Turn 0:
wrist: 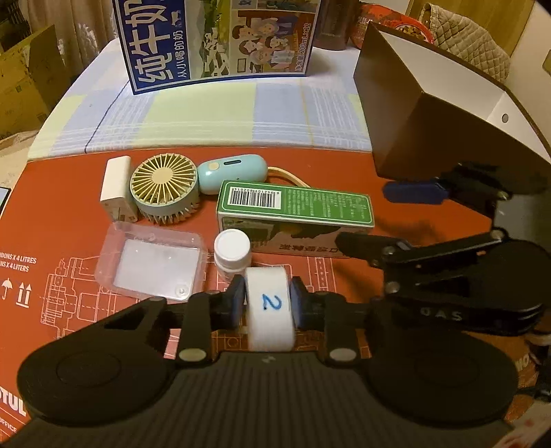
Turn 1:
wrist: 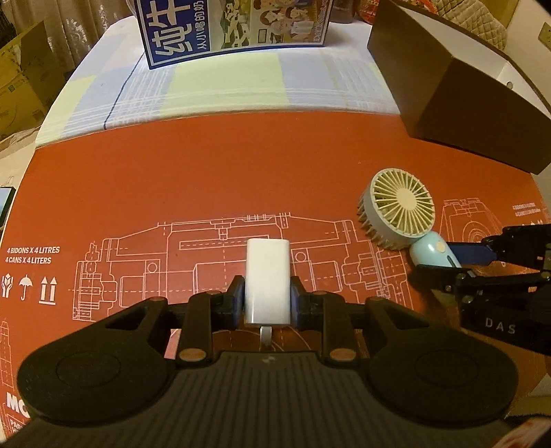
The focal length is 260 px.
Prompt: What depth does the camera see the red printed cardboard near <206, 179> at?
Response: Maybe 218 millimetres.

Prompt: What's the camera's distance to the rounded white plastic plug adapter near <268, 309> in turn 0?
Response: Roughly 129 millimetres.

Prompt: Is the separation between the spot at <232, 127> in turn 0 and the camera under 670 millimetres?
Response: yep

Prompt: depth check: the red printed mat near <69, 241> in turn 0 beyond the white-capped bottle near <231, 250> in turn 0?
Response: yep

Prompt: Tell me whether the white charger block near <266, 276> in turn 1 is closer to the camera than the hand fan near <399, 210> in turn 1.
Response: yep

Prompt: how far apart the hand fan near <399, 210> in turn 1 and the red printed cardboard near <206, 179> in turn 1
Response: The distance is about 162 millimetres.

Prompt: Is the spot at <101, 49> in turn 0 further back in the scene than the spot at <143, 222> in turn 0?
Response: yep

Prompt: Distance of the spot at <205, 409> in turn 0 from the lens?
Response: The spot at <205, 409> in turn 0 sits about 42 millimetres away.

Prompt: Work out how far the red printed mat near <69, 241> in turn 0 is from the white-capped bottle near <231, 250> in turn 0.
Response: Best guess: 181 millimetres.

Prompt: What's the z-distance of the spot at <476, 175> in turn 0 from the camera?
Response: 141 millimetres or so.

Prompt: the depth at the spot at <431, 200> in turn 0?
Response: Its depth is about 165 millimetres.

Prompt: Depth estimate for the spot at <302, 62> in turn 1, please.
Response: About 316 millimetres.

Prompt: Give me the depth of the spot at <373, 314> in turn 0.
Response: Roughly 82 millimetres from the viewpoint.

